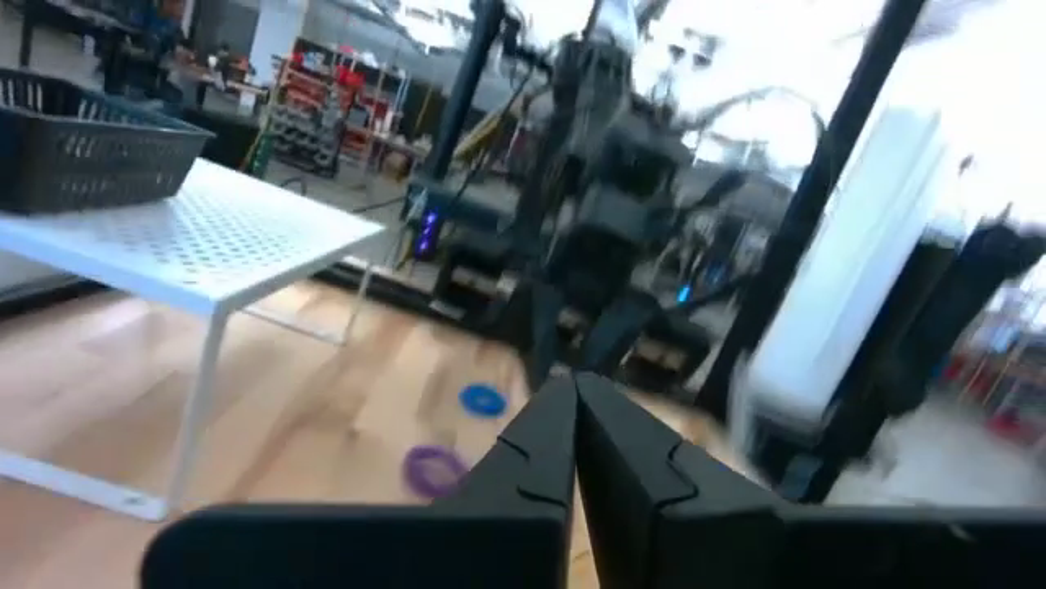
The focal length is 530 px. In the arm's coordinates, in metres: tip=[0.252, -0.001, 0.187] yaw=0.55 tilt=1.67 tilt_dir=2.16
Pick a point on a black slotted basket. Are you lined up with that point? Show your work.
Black slotted basket: at (95, 154)
Where the gripper would land if it went straight down: below the picture
Error right in the picture ≈ -0.249 m
Error up in the picture ≈ 0.191 m
Picture right, in the arm's axes = (cos(yaw), sin(yaw)) = (cos(0.55), sin(0.55)) = (0.853, 0.523)
Picture up, in the arm's axes = (-sin(yaw), cos(yaw)) = (-0.523, 0.853)
Move = error right × picture right + error up × picture up = -0.249 × (0.853, 0.523) + 0.191 × (-0.523, 0.853) = (-0.312, 0.033) m
New position = tip + move = (0.252, -0.001) + (-0.312, 0.033) = (-0.060, 0.032) m
Length of the move = √((-0.312)² + 0.033²) = 0.314 m
Lined up (within 0.02 m)? 0.314 ≥ 0.02, so no
